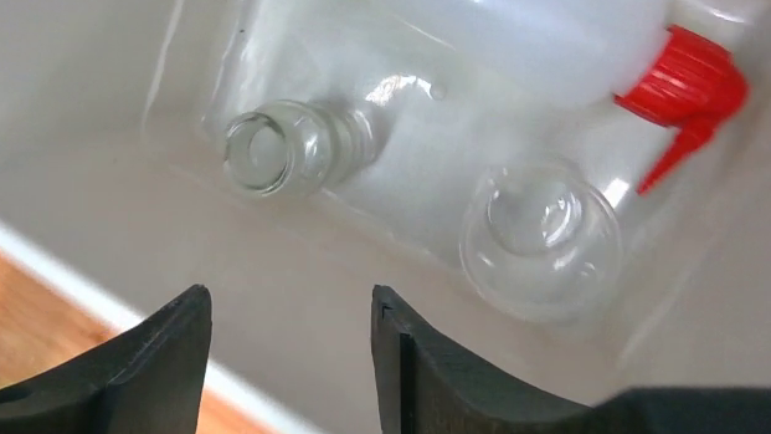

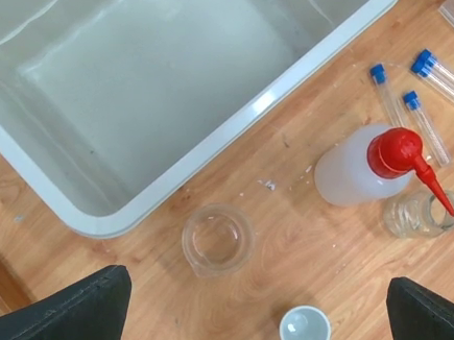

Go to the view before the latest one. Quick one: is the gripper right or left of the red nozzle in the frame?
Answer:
Left.
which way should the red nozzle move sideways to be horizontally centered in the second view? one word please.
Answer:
Left.
